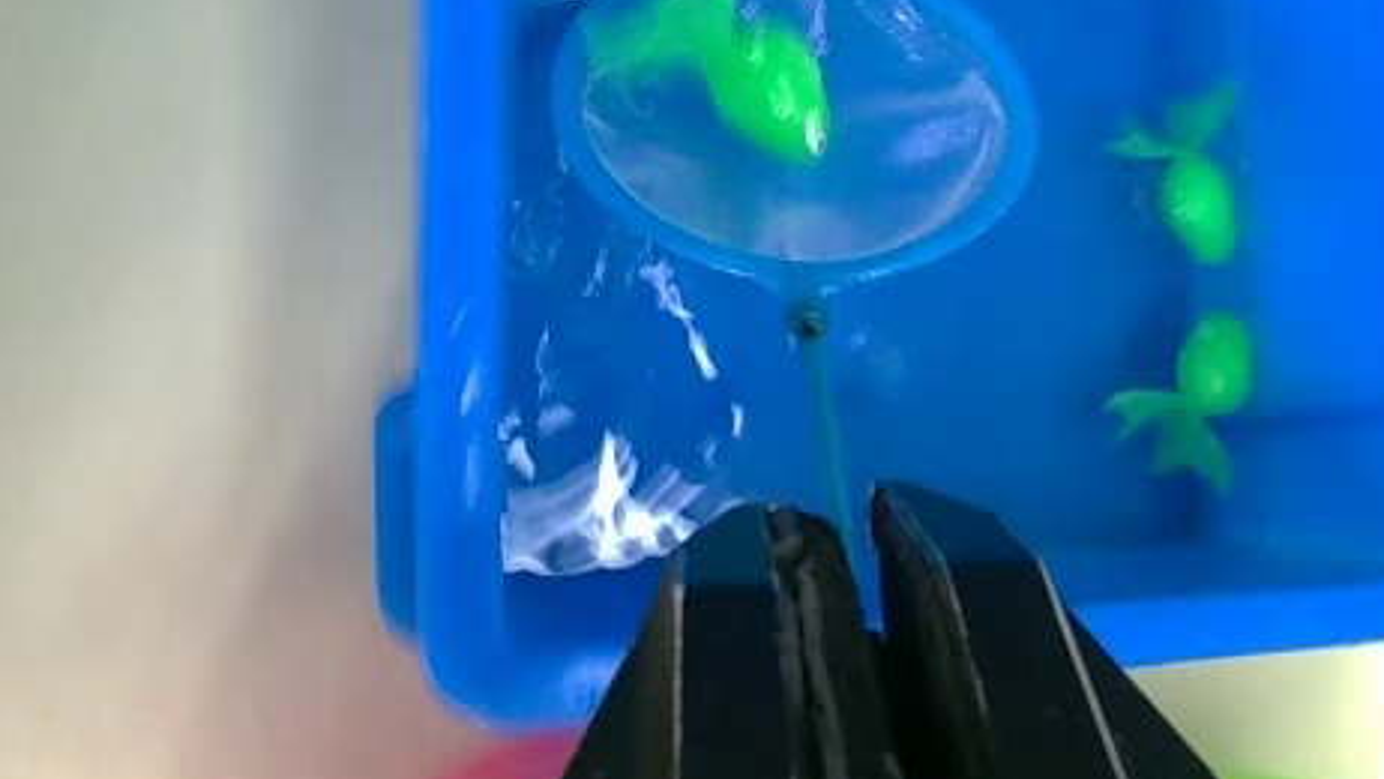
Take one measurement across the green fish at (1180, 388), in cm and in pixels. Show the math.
Physical size: about 3.3 cm
Edge pixels: (1162, 472), (1195, 323)
Size in the image = sqrt((1195 - 1162)^2 + (472 - 323)^2) = 153 px
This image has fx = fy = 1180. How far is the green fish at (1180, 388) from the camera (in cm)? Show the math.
Distance from the camera = focal length * physical size / size in the image = 1180 * 3.3 / 153 = 25.5 cm
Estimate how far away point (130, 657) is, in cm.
19.0
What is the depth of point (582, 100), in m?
0.18
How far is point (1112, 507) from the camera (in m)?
0.24
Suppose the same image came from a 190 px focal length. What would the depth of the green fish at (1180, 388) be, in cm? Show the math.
Distance from the camera = focal length * physical size / size in the image = 190 * 3.3 / 153 = 4.1 cm
